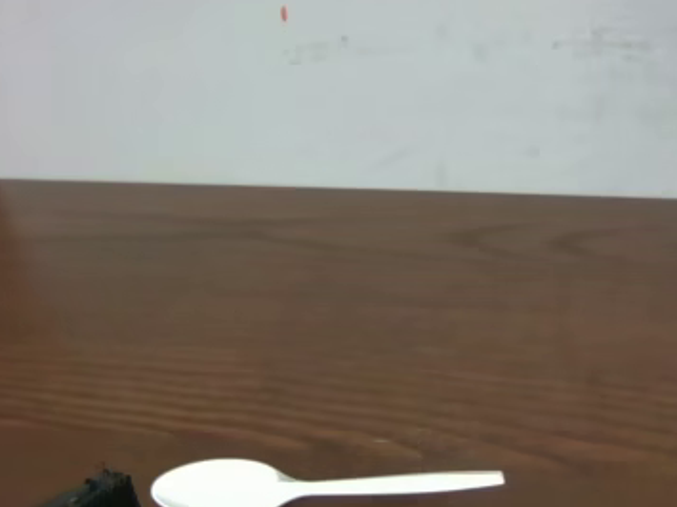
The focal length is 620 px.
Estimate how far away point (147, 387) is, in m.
0.373
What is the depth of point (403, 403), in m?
0.360
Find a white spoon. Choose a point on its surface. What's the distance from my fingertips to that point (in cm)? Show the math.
Where the fingertips would meet: pixel (415, 505), depth ≈ 9.5 cm
White spoon: pixel (224, 492), depth ≈ 29.5 cm
Forward = object depth - fingertip depth = 29.5 - 9.5 = 20.0 cm
Right of the fingertips ≈ -9.4 cm
Down from the fingertips ≈ 6.5 cm
Distance = sqrt(forward^2 + right^2 + down^2) = sqrt(20.0^2 + (-9.4)^2 + 6.5^2) = 23.0 cm
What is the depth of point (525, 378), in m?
0.377
